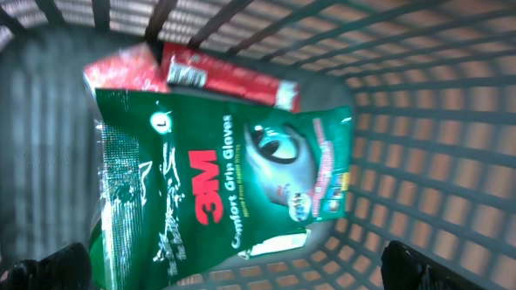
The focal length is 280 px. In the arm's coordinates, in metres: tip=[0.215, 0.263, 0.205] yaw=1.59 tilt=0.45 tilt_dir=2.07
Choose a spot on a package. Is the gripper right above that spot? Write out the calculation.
Package: pixel (193, 69)
Going straight down, the gripper lands at: (169, 164)
Gap right in the image ≈ 0.034 m
Gap up in the image ≈ 0.069 m
Image right, in the arm's axes = (cos(yaw), sin(yaw)) = (cos(1.59), sin(1.59)) = (-0.019, 1.000)
Image up, in the arm's axes = (-sin(yaw), cos(yaw)) = (-1.000, -0.019)
Move = gap right · image right + gap up · image up = 0.034 · (-0.019, 1.000) + 0.069 · (-1.000, -0.019) = (-0.070, 0.033) m
Goal = tip + move = (0.215, 0.263) + (-0.070, 0.033) = (0.145, 0.296) m
Distance to move = √((-0.070)² + 0.033²) = 0.077 m
Lined up (within 0.02 m)? 0.077 ≥ 0.02, so no
